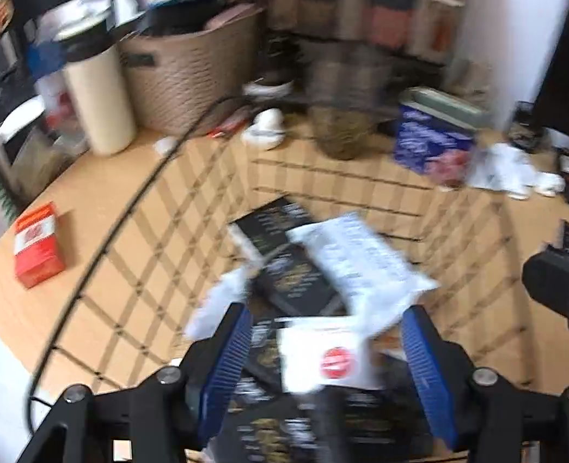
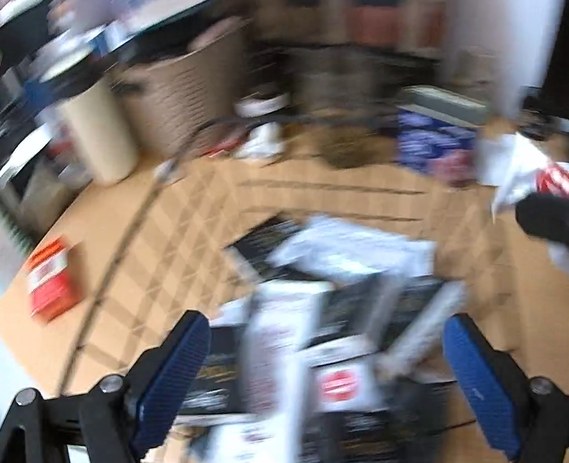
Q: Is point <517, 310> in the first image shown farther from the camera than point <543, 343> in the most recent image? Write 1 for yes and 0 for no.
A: 1
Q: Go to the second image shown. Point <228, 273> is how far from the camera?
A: 30 cm
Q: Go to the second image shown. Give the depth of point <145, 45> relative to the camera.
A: 29 cm
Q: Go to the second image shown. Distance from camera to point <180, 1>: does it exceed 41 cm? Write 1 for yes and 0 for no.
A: 0
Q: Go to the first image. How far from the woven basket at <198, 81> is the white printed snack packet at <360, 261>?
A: 28 cm
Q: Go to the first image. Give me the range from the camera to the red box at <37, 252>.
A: 26 cm
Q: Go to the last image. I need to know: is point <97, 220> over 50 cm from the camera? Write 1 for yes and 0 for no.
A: 0
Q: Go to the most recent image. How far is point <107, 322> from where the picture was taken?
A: 28 cm
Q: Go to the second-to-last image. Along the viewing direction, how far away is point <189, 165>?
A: 38 cm
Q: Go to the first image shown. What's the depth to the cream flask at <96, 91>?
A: 33 cm
